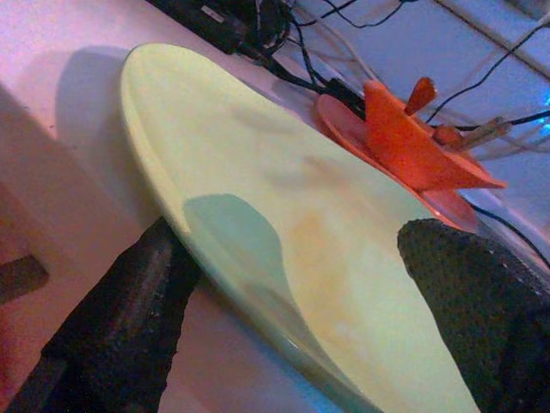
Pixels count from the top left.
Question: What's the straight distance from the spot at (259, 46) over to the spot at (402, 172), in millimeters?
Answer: 239mm

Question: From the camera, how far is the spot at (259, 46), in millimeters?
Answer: 435mm

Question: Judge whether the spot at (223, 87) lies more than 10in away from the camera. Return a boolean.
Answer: False

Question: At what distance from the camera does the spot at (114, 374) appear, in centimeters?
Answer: 5.8cm

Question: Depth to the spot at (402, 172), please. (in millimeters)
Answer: 358mm

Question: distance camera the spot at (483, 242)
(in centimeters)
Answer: 7.9cm

